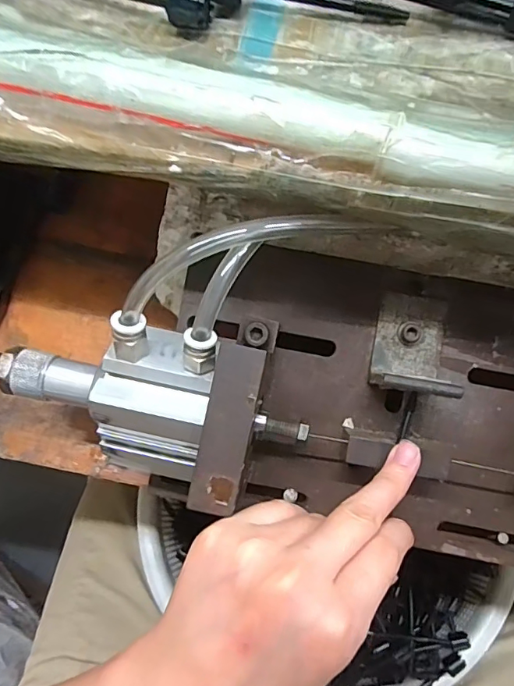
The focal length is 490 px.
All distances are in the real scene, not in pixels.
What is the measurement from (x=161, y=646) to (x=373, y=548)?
8.9 centimetres

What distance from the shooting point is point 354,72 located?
20.8 cm

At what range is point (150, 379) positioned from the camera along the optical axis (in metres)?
0.22

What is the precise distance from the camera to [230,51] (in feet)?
0.71

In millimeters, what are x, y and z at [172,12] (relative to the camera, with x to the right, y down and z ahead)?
(-34, -134, 211)

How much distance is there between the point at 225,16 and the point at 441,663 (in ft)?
1.59

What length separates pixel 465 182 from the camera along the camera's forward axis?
183 millimetres

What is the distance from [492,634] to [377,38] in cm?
46.3

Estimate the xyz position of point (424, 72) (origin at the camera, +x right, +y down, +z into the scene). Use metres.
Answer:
(0.071, -0.113, 0.213)

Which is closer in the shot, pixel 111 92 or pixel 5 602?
pixel 111 92

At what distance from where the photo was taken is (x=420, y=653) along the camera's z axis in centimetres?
40.3

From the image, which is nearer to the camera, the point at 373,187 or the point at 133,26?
the point at 373,187

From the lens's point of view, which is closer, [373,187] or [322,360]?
[373,187]

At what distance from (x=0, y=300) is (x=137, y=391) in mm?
159

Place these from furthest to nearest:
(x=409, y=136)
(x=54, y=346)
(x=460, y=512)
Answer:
1. (x=54, y=346)
2. (x=460, y=512)
3. (x=409, y=136)

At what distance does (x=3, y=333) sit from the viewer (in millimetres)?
320

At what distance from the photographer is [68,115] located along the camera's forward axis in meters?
0.20

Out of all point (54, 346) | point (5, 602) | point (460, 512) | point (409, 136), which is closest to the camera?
point (409, 136)

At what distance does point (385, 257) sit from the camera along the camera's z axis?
0.28m

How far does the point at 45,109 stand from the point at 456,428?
242mm

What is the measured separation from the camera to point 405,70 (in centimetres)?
21.0

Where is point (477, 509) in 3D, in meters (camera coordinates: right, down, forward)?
(0.119, 0.090, 0.255)

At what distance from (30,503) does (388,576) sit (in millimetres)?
1217
